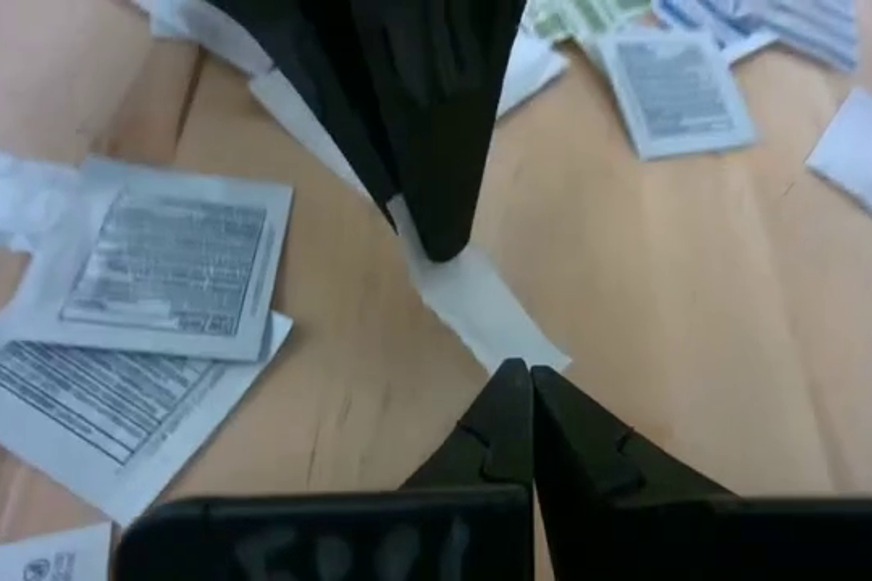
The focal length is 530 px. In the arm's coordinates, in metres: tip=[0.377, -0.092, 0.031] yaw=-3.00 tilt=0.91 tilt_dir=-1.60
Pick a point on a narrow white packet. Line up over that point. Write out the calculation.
Narrow white packet: at (65, 555)
Where the gripper would land: (515, 410)
Offset right in the picture ≈ -0.084 m
Offset up in the picture ≈ -0.032 m
Picture right, in the arm's axes = (cos(yaw), sin(yaw)) = (cos(-3.00), sin(-3.00)) = (-0.990, -0.141)
Picture up, in the arm's axes = (-sin(yaw), cos(yaw)) = (0.141, -0.990)
Move = offset right * picture right + offset up * picture up = -0.084 * (-0.990, -0.141) + (-0.032) * (0.141, -0.990) = (0.079, 0.044) m
Target = tip + move = (0.377, -0.092) + (0.079, 0.044) = (0.456, -0.048) m
Distance to move = sqrt(0.079^2 + 0.044^2) = 0.090 m
Already lined up (within 0.02 m)? 0.090 >= 0.02, so no
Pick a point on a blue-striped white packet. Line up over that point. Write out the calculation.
Blue-striped white packet: at (735, 29)
Where the gripper would land: (515, 410)
Offset right in the picture ≈ 0.088 m
Offset up in the picture ≈ 0.154 m
Picture right, in the arm's axes = (cos(yaw), sin(yaw)) = (cos(-3.00), sin(-3.00)) = (-0.990, -0.141)
Picture up, in the arm's axes = (-sin(yaw), cos(yaw)) = (0.141, -0.990)
Move = offset right * picture right + offset up * picture up = 0.088 * (-0.990, -0.141) + 0.154 * (0.141, -0.990) = (-0.065, -0.165) m
Target = tip + move = (0.377, -0.092) + (-0.065, -0.165) = (0.312, -0.257) m
Distance to move = sqrt((-0.065)^2 + (-0.165)^2) = 0.177 m
Already lined up (within 0.02 m)? 0.177 >= 0.02, so no
